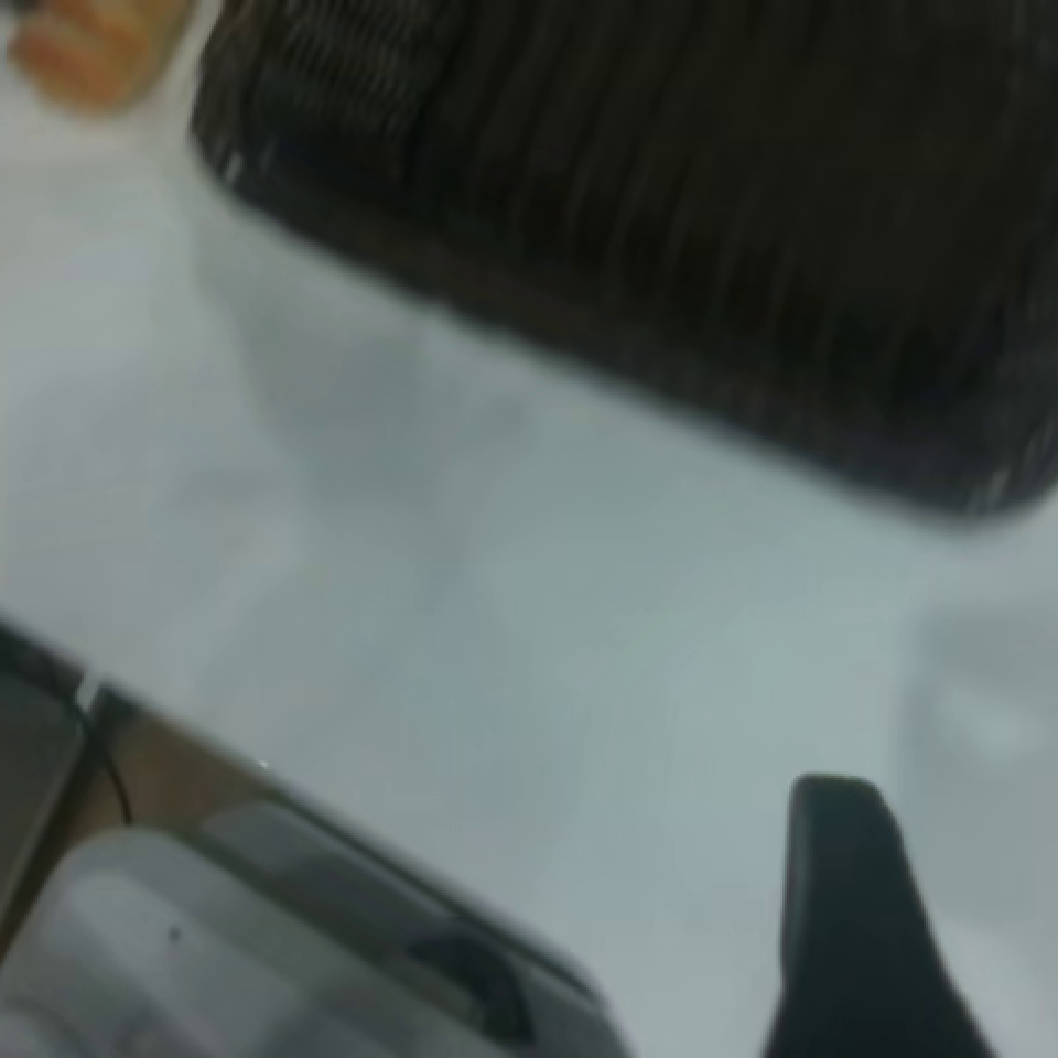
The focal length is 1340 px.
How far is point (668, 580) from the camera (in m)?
0.498
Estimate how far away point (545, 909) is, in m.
0.496
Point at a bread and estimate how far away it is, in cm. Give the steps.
Pixel: (87, 45)
Opposite edges: (9, 57), (170, 57)
Size in the image = 170 - 9 = 161 px
True size: about 6.4 cm
Depth = focal length * true size / size in the image = 1340 * 6.4 / 161 = 53.3 cm
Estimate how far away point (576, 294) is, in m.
0.468
